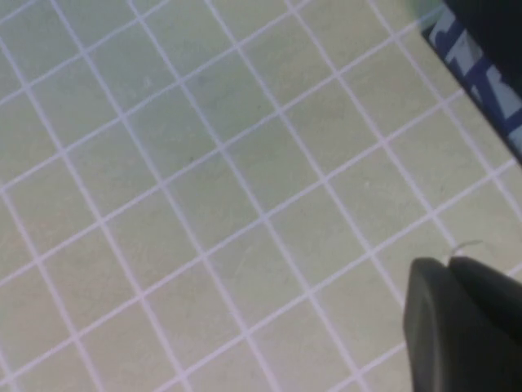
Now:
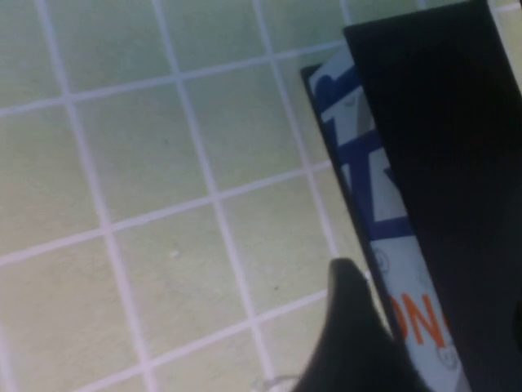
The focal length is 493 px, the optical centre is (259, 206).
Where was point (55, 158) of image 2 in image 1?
[282, 147]
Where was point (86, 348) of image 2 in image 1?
[333, 249]
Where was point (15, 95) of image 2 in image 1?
[250, 119]
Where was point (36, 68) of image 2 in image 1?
[256, 99]
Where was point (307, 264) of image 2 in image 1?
[461, 167]
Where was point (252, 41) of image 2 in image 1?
[379, 31]
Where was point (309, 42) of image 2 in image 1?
[419, 16]
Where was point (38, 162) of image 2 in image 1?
[274, 152]
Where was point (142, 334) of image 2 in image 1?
[362, 235]
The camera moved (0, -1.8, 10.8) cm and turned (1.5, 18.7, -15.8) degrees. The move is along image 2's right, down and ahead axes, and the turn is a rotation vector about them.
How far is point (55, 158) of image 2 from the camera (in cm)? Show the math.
Same point in image 1: (282, 147)
Lens distortion: small
With the camera's turn undone = (282, 147) rotated by (-1.5, -18.7, 15.8) degrees = (134, 144)
Parallax in x = 134 − 55 = 79 px
Pixels from centre = 134 − 259 = -125 px
Depth = (focal length × move right − pixels from centre × move ahead) ÷ parallax = (493 × 0 − (-125) × 10.8) ÷ 79 = (0 − (-1350)) ÷ 79 = 1350 ÷ 79 = 17.1 cm
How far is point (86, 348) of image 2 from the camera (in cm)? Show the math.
Same point in image 1: (333, 249)
Lens distortion: small
With the camera's turn undone = (333, 249) rotated by (-1.5, -18.7, 15.8) degrees = (156, 259)
Parallax in y = 259 − 348 = -89 px
Pixels from centre = 259 − 206 = 53 px
Depth = (focal length × move down − pixels from centre × move ahead) ÷ parallax = (493 × (-1.8) − 53 × 10.8) ÷ (-89) = (-887.4 − 572.4) ÷ (-89) = -1459.8 ÷ (-89) = 16.4 cm
